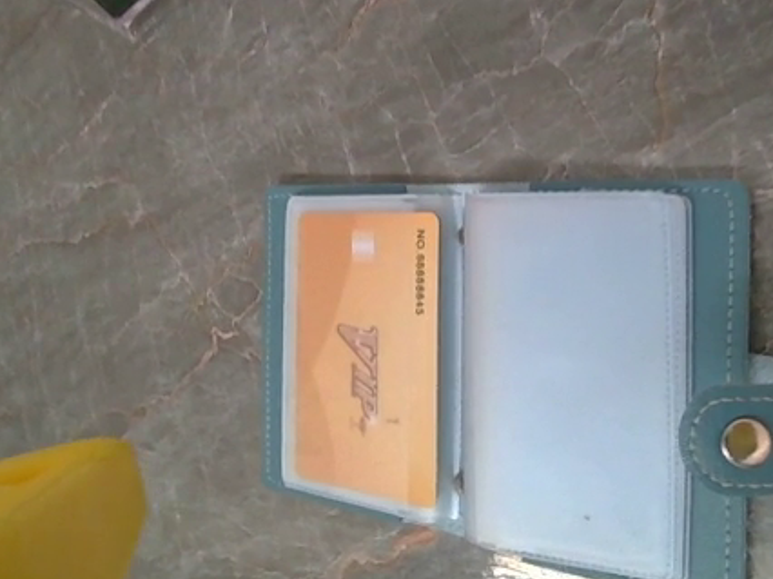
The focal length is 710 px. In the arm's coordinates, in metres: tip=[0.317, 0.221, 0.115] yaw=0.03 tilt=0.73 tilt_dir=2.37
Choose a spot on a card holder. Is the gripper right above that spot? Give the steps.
Card holder: at (697, 394)
Spot straight below the gripper: (686, 364)
Gap right in the image ≈ 0.004 m
Gap up in the image ≈ -0.005 m
Image right, in the arm's axes = (cos(yaw), sin(yaw)) = (cos(0.03), sin(0.03)) = (1.000, 0.030)
Image up, in the arm's axes = (-sin(yaw), cos(yaw)) = (-0.030, 1.000)
Move = gap right * image right + gap up * image up = 0.004 * (1.000, 0.030) + (-0.005) * (-0.030, 1.000) = (0.004, -0.005) m
Target = tip + move = (0.317, 0.221) + (0.004, -0.005) = (0.321, 0.216) m
Length of the move = sqrt(0.004^2 + (-0.005)^2) = 0.006 m
Lined up (within 0.02 m)? 0.006 < 0.02, so yes
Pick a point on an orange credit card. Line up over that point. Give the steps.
Orange credit card: at (367, 356)
Spot straight below the gripper: (686, 364)
Gap right in the image ≈ -0.096 m
Gap up in the image ≈ -0.005 m
Image right, in the arm's axes = (cos(yaw), sin(yaw)) = (cos(0.03), sin(0.03)) = (1.000, 0.030)
Image up, in the arm's axes = (-sin(yaw), cos(yaw)) = (-0.030, 1.000)
Move = gap right * image right + gap up * image up = -0.096 * (1.000, 0.030) + (-0.005) * (-0.030, 1.000) = (-0.096, -0.008) m
Target = tip + move = (0.317, 0.221) + (-0.096, -0.008) = (0.221, 0.213) m
Length of the move = sqrt((-0.096)^2 + (-0.008)^2) = 0.096 m
Lined up before the move (within 0.02 m)? 0.096 >= 0.02, so no
